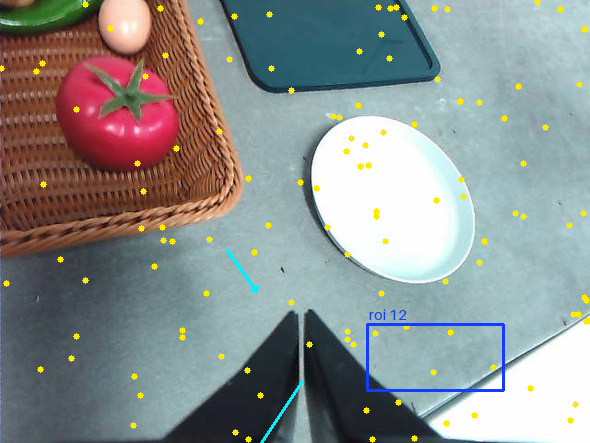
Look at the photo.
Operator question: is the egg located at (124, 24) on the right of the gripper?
No.
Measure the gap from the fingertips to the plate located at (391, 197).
33.5 centimetres.
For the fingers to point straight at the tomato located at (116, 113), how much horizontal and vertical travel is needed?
12.6 centimetres to the left, 4.0 centimetres up.
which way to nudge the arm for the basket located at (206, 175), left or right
Left.
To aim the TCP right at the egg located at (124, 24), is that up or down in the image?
Up.
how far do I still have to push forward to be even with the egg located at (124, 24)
28.5 centimetres.
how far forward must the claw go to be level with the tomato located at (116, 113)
18.7 centimetres.
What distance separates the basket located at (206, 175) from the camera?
32.8 centimetres.
